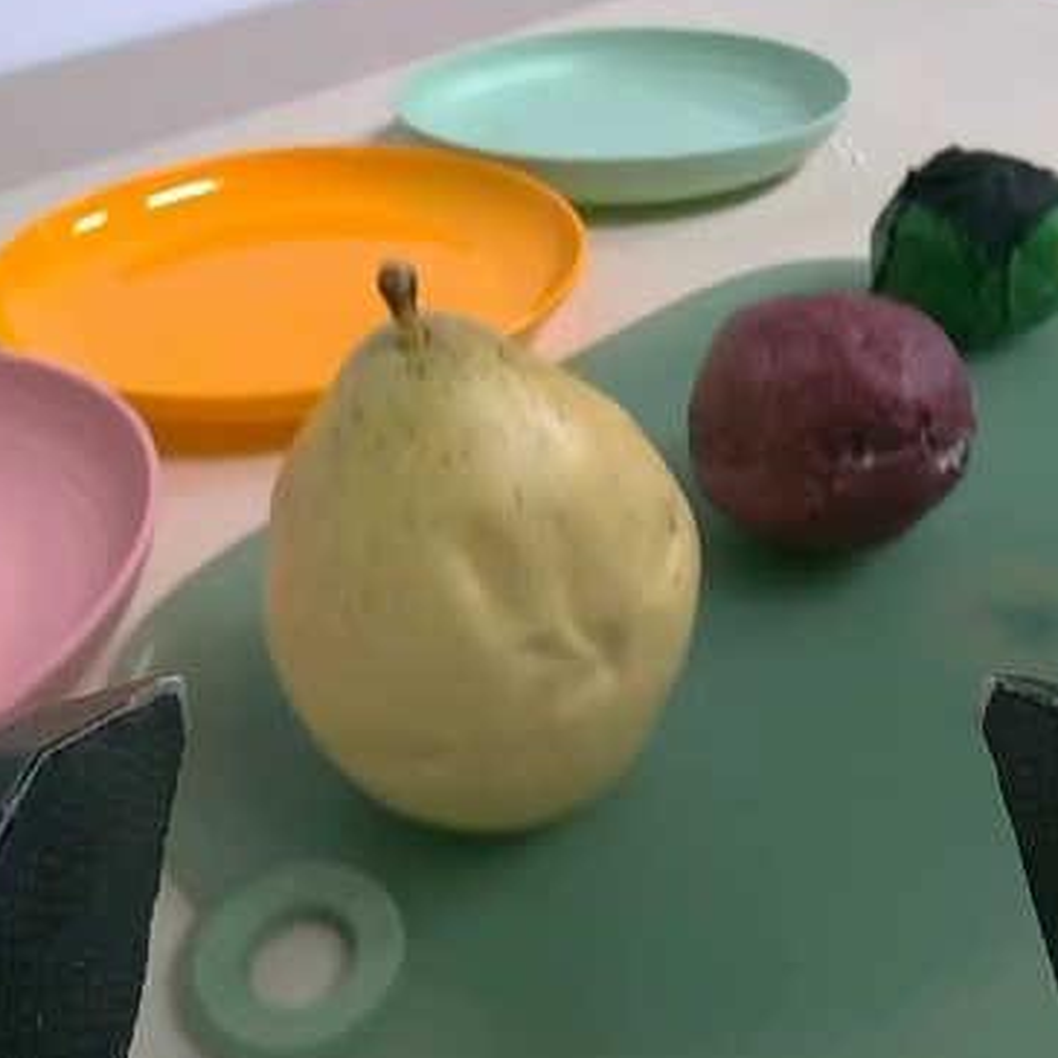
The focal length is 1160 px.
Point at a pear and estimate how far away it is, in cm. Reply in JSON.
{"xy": [483, 562], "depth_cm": 15.7}
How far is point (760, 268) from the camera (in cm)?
38.5
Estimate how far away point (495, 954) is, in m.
0.183
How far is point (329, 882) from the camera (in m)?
0.194
